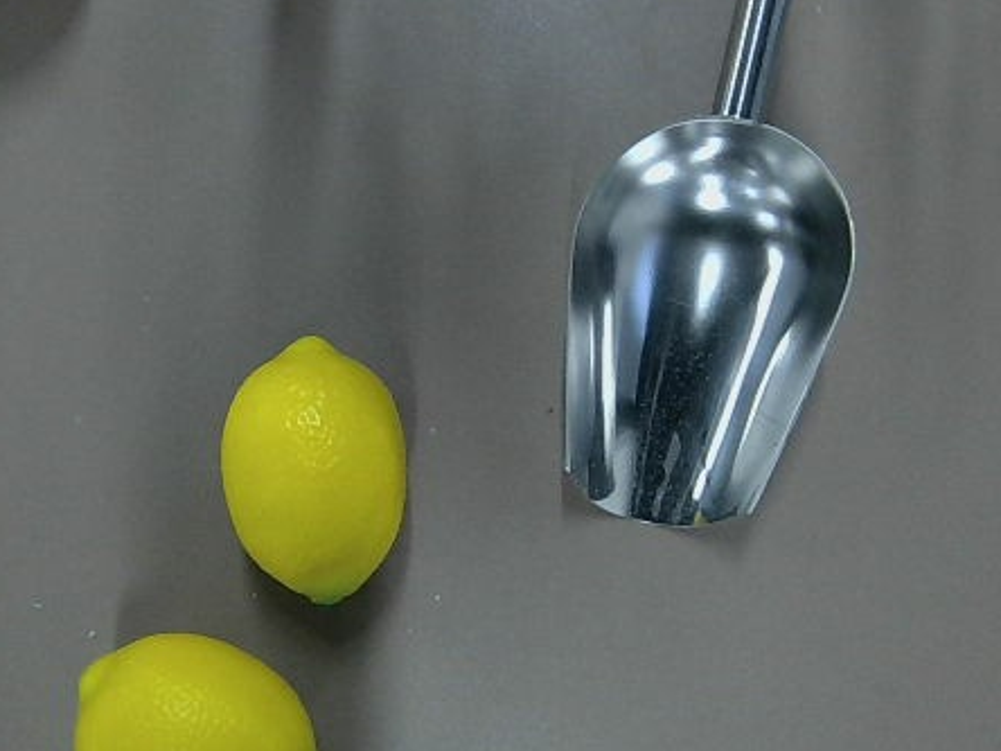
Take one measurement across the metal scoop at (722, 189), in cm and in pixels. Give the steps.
Physical size: about 8.4 cm
Edges: (624, 153), (853, 237)
Apparent size = sqrt((853 - 624)^2 + (237 - 153)^2) = 244 px
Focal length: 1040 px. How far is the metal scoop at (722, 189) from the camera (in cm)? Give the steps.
Distance = focal length * physical size / apparent size = 1040 * 8.4 / 244 = 35.8 cm
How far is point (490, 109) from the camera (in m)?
0.415
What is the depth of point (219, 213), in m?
0.417
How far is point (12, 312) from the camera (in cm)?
41.7
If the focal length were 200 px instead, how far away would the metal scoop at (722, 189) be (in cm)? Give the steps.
Distance = focal length * physical size / apparent size = 200 * 8.4 / 244 = 6.9 cm
